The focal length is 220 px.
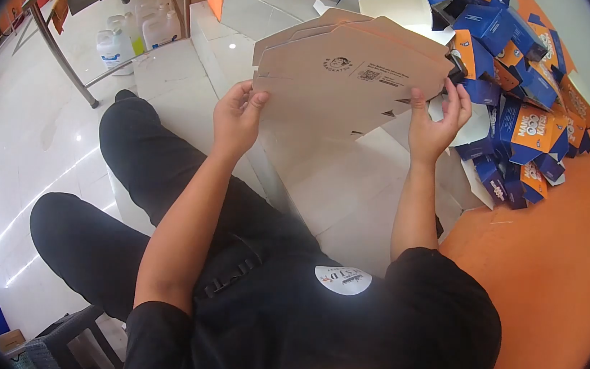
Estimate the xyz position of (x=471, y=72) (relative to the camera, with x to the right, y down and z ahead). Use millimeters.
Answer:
(415, -261, 348)

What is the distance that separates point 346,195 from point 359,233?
9.8 cm

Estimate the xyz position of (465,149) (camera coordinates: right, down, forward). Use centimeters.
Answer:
(44.8, -9.0, 45.4)

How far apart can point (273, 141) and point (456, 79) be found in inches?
18.85

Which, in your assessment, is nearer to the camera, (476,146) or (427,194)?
(427,194)

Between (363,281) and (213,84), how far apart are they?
686 millimetres

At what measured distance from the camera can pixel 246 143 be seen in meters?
0.328

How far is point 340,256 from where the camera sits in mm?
480

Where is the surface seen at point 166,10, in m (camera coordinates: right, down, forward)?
(-0.615, -0.820, 0.675)

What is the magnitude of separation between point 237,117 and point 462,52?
53.0 cm

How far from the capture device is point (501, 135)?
1.281 ft

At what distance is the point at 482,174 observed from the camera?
0.445 meters

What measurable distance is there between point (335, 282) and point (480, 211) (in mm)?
678

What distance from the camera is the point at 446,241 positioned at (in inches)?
22.54

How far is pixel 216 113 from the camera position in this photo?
12.31 inches

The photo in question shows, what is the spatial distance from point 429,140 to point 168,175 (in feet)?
1.441

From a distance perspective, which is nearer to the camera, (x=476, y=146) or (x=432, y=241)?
(x=432, y=241)

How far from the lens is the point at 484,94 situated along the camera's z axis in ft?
1.187

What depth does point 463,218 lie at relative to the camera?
59.9 centimetres

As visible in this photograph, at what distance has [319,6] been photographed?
43.8cm
